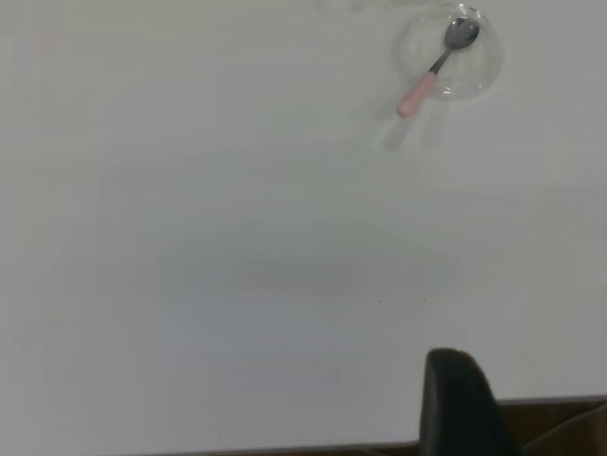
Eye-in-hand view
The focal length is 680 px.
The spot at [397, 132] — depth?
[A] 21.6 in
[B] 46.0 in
A
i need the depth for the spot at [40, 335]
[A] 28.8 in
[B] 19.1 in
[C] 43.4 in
B
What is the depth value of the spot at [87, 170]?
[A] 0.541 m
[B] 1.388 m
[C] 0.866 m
A
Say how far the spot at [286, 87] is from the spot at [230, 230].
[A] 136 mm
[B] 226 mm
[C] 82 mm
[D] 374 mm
A
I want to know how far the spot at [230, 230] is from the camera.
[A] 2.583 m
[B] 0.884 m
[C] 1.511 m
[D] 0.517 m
D
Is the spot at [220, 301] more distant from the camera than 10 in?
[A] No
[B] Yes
B
